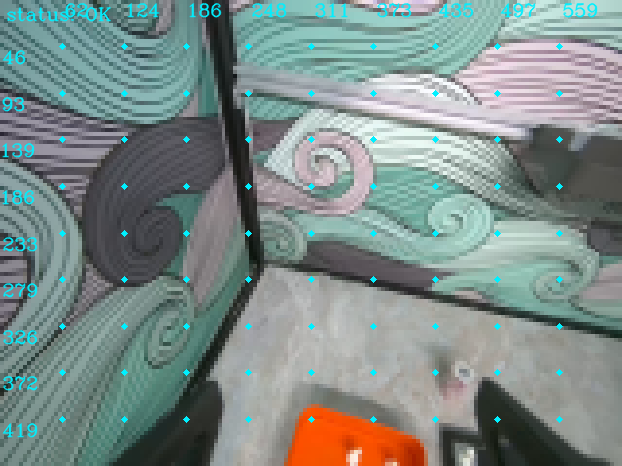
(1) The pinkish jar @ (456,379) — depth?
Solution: Estimated at 43.5 cm.
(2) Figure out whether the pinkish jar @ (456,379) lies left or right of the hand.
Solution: Hmm, right.
